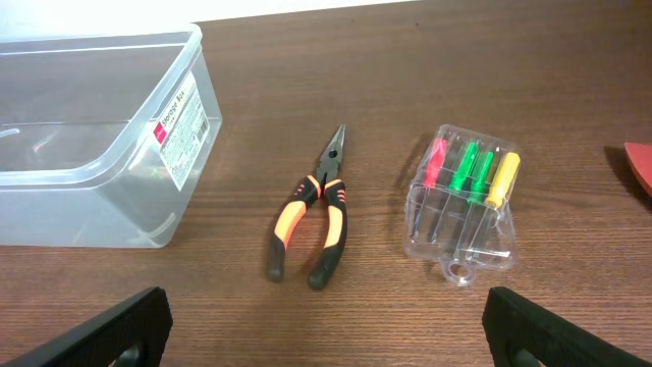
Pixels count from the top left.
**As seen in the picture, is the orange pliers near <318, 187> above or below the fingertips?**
In the picture, the orange pliers near <318, 187> is above the fingertips.

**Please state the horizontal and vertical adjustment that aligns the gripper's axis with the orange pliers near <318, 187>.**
It's 0.5cm left and 4.7cm down in the gripper's frame.

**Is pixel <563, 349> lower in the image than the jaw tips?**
Yes.

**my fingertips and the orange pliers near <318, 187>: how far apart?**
It measures 18.4cm.

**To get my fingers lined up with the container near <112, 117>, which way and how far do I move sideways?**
Looks like 24.8cm left.

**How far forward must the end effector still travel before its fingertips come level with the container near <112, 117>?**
30.6cm ahead.

